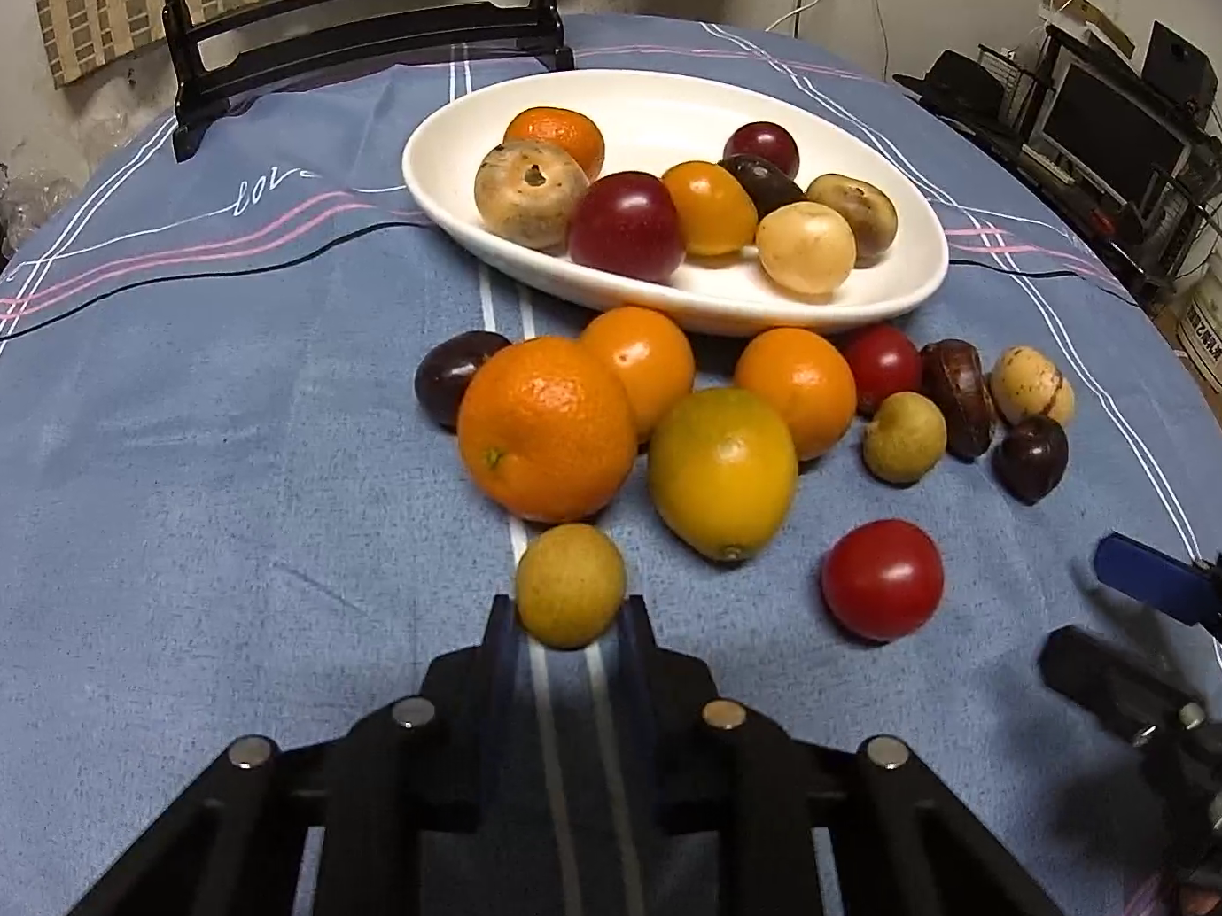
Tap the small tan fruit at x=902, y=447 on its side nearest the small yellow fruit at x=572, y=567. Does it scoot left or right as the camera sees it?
right
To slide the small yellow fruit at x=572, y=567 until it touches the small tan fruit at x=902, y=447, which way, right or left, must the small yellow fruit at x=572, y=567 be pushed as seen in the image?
right
